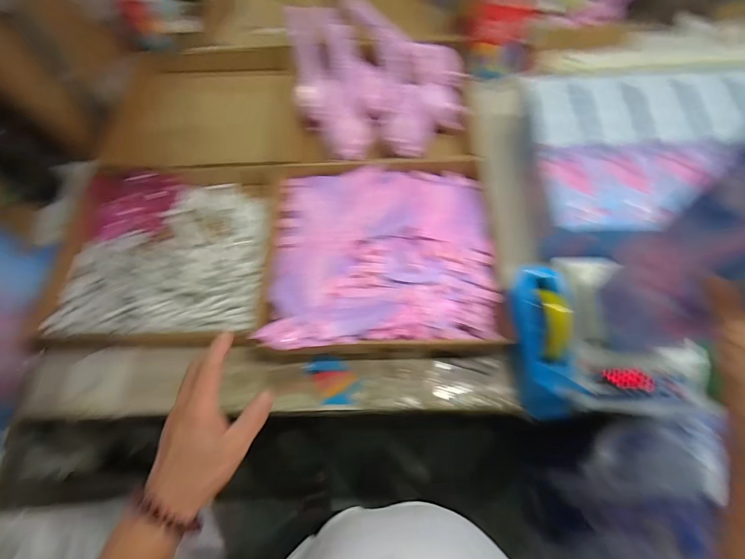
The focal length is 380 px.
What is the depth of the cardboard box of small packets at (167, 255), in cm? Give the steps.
Opposite edges: (42, 321), (254, 320)
Physical size: about 39.3 cm
Size in pixels = sqrt((254 - 42)^2 + (321 - 320)^2) = 212 px
Distance from the camera = focal length * physical size / size in pixels = 380 * 39.3 / 212 = 70.4 cm
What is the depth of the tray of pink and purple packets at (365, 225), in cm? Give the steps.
Opposite edges: (282, 173), (500, 342)
Physical size: about 47.6 cm
Size in pixels = sqrt((500 - 282)^2 + (342 - 173)^2) = 276 px
Distance from the camera = focal length * physical size / size in pixels = 380 * 47.6 / 276 = 65.5 cm
